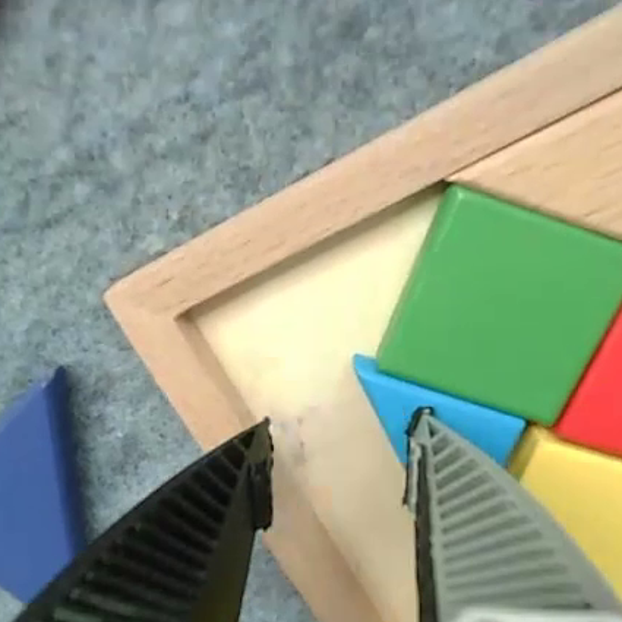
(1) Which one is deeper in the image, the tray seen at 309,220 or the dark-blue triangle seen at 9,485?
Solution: dark-blue triangle
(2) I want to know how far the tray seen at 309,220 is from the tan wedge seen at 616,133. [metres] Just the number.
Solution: 0.050
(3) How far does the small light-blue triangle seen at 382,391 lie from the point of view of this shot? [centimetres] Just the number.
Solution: 12.3
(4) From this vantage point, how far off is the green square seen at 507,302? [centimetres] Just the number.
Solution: 11.3
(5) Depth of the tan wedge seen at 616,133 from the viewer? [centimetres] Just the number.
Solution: 10.3
